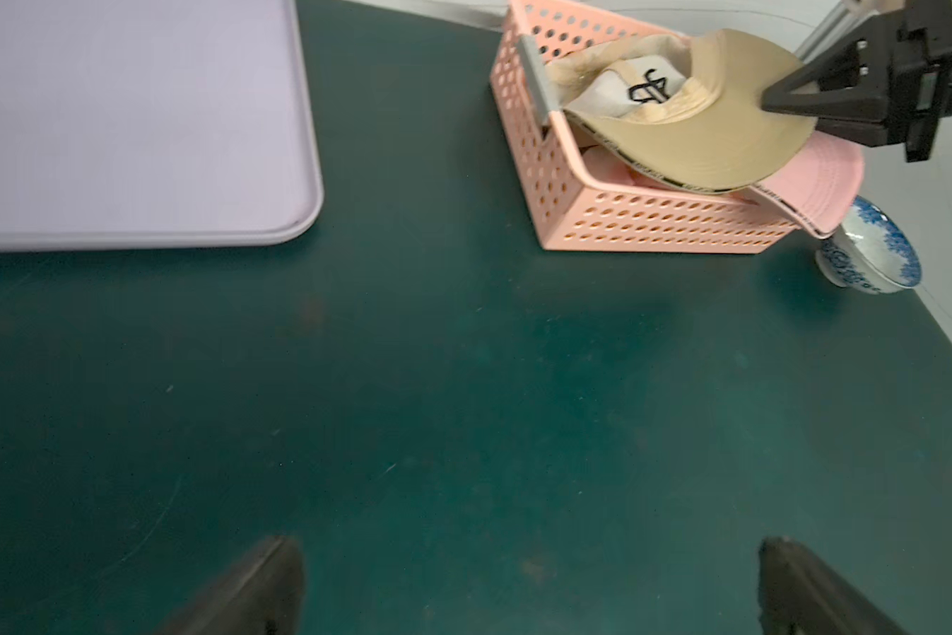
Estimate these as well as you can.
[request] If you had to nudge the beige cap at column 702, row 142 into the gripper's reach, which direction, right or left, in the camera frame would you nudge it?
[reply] left
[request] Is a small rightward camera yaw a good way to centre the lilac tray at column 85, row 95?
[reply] no
